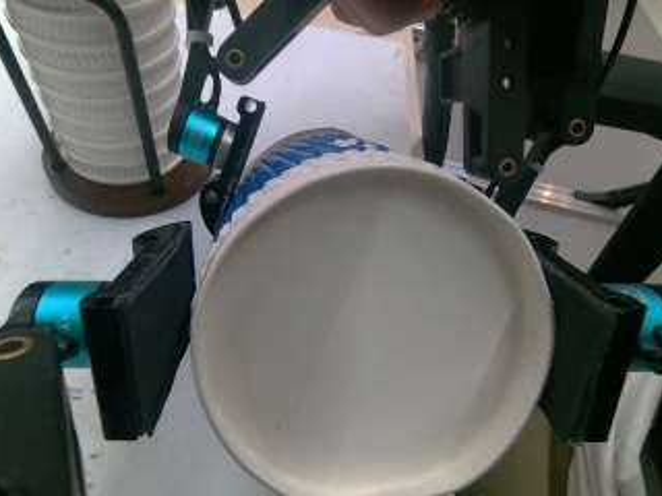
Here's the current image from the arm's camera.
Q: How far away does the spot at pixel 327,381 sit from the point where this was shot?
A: about 82mm
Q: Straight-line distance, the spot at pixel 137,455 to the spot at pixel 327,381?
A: about 148mm
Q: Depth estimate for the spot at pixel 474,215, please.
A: about 76mm
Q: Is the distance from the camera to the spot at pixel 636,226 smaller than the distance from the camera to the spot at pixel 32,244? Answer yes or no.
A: no
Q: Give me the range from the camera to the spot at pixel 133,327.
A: about 70mm
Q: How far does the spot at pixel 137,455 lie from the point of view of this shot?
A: about 186mm
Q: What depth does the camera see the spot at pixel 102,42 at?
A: about 193mm
